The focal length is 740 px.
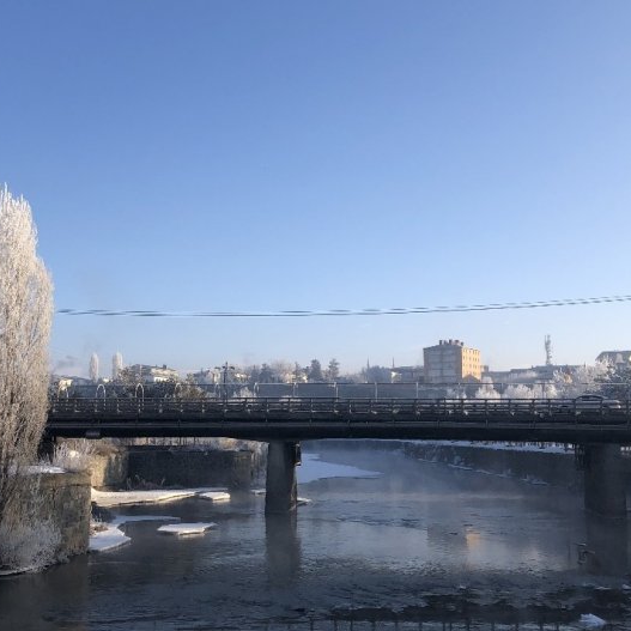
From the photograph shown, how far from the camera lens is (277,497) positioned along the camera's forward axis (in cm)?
4770

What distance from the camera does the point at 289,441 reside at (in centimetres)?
4981

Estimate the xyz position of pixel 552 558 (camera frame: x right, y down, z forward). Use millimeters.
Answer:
(10377, 10685, 33332)

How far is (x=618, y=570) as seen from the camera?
30.7 metres

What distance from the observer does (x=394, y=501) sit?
58.5m

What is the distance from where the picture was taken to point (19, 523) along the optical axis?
92.4ft

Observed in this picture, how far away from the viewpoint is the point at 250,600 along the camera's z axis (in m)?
24.3

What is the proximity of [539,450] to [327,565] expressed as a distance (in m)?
49.9

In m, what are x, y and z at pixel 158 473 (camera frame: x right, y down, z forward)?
(-13.98, 14.08, 65.35)

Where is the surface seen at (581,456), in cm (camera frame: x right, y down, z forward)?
(1854, 990, 5316)

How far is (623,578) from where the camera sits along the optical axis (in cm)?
2896

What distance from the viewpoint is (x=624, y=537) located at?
134 feet

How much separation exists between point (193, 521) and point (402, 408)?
14347mm

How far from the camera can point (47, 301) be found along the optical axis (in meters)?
30.0

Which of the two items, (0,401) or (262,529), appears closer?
(0,401)

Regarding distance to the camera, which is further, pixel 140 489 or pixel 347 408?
pixel 140 489

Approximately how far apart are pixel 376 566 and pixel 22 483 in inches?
570

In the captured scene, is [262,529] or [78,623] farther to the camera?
[262,529]

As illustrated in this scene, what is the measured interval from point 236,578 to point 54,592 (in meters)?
6.65

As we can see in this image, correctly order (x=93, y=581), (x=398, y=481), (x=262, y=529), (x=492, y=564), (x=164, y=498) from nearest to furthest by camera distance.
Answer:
(x=93, y=581) → (x=492, y=564) → (x=262, y=529) → (x=164, y=498) → (x=398, y=481)

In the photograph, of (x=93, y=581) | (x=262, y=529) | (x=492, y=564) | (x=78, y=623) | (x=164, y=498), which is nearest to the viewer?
(x=78, y=623)

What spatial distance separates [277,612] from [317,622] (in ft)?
5.24

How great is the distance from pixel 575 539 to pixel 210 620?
24286 mm
